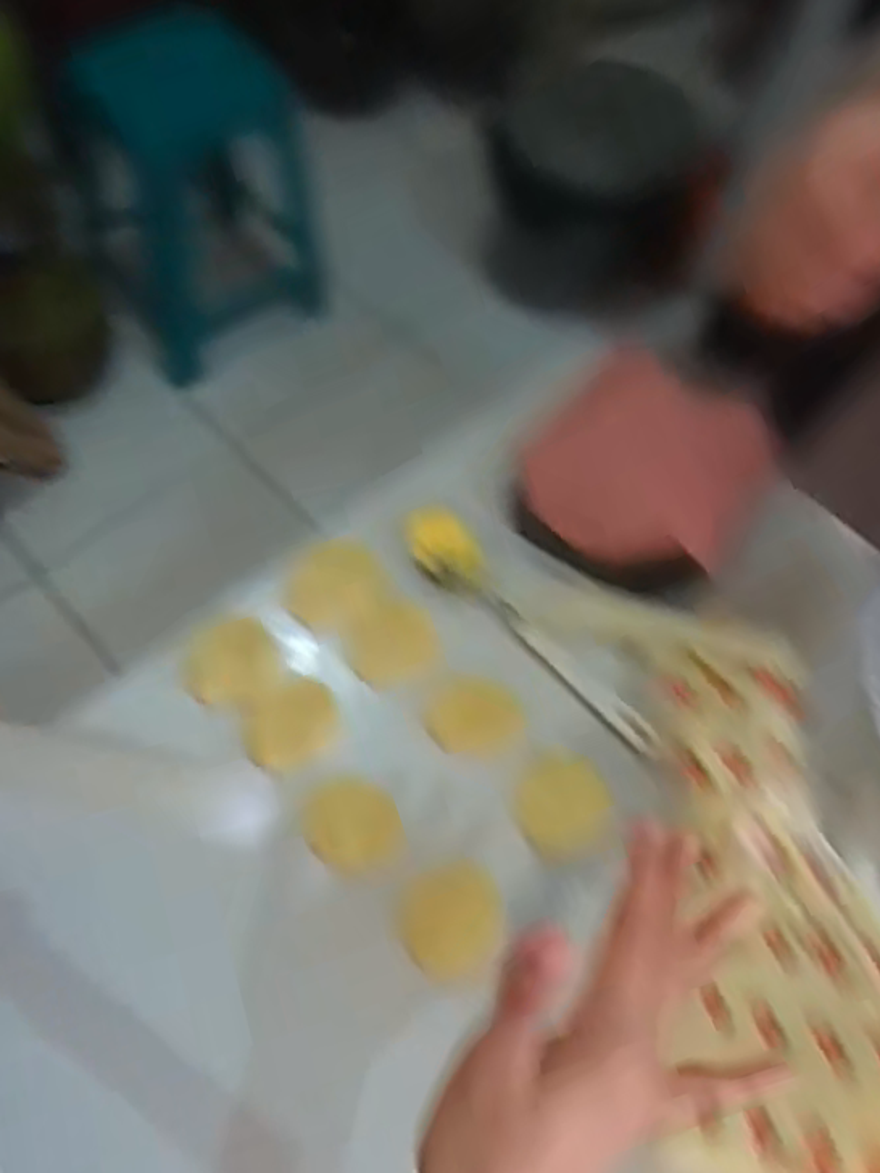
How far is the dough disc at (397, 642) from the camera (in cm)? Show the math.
Endpoints: (353, 671), (431, 619)
Actual span ≈ 5.6 cm
Span in the image = sqrt((431 - 353)^2 + (671 - 619)^2) = 94 px
Focal length ≈ 920 px
Distance = focal length * actual span / span in the image = 920 * 5.6 / 94 = 54.8 cm
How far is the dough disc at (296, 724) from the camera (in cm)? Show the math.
Endpoints: (242, 724), (338, 724)
Actual span ≈ 5.6 cm
Span in the image = 338 - 242 = 96 px
Distance = focal length * actual span / span in the image = 920 * 5.6 / 96 = 53.7 cm
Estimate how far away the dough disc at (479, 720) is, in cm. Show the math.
Endpoints: (422, 716), (523, 716)
Actual span ≈ 5.7 cm
Span in the image = 523 - 422 = 101 px
Distance = focal length * actual span / span in the image = 920 * 5.7 / 101 = 51.9 cm
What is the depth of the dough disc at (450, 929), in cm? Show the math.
Endpoints: (451, 863), (451, 983)
Actual span ≈ 6.4 cm
Span in the image = 983 - 863 = 120 px
Distance = focal length * actual span / span in the image = 920 * 6.4 / 120 = 49.1 cm
